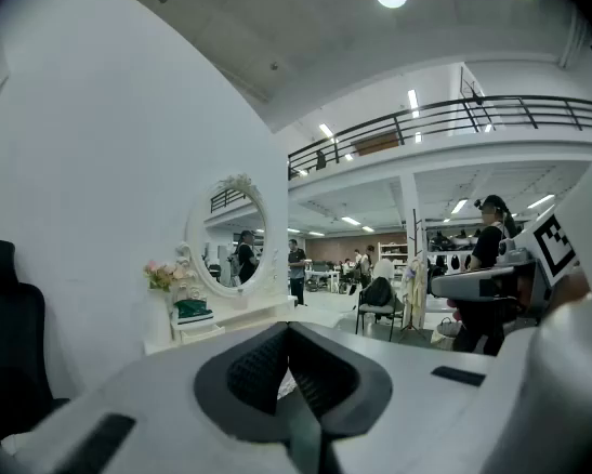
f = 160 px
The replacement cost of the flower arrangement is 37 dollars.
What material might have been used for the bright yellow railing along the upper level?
The railing is black, not yellow.

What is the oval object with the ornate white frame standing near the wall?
A mirror

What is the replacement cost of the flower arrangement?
The replacement cost of the flower arrangement is 37 dollars.

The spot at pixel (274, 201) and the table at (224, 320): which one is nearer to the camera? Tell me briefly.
The table at (224, 320) is nearer.

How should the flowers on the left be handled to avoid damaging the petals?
Gently, by the stems

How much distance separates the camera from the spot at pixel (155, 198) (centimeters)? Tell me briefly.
The spot at pixel (155, 198) sits about 56.3 cm away.

